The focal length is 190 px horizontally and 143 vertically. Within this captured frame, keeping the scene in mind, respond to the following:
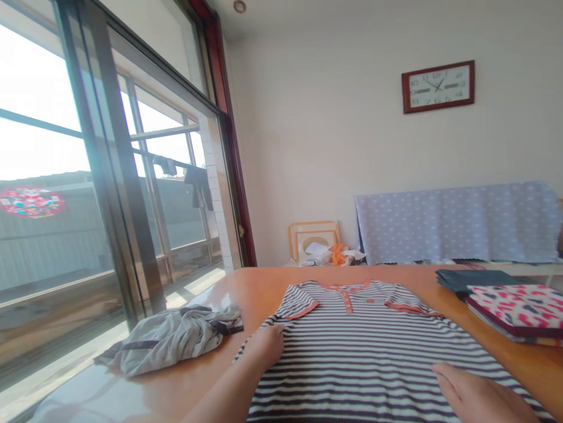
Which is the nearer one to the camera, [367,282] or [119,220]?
[367,282]

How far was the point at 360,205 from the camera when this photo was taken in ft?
4.70

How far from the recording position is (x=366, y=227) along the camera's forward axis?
1418mm

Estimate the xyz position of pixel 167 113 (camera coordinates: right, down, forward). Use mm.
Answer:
(-1624, -1873, 2968)

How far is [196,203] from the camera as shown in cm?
287.0

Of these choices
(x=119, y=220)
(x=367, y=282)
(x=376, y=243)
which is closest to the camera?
(x=367, y=282)

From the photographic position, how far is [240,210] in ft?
5.50

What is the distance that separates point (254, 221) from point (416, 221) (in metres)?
1.47

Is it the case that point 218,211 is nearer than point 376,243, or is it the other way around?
point 376,243

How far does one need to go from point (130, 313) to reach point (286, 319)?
0.79m

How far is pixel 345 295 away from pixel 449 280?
36.7 cm

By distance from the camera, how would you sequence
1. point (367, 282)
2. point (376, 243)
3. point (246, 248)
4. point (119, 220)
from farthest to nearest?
point (246, 248), point (376, 243), point (119, 220), point (367, 282)

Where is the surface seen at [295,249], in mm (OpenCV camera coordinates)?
(146, 503, 1814)

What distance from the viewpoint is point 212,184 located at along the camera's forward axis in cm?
173.6

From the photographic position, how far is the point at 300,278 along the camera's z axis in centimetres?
94.1

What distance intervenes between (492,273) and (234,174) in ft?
5.55

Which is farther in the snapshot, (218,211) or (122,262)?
(218,211)

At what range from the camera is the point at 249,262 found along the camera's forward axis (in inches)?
68.53

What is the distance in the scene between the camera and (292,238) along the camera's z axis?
1.82m

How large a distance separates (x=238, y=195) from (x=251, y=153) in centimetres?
71.6

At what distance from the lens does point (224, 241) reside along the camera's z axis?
5.861 ft

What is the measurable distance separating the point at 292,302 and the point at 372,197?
46.20 inches

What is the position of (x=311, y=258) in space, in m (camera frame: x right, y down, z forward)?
(0.270, 0.556, 1.628)
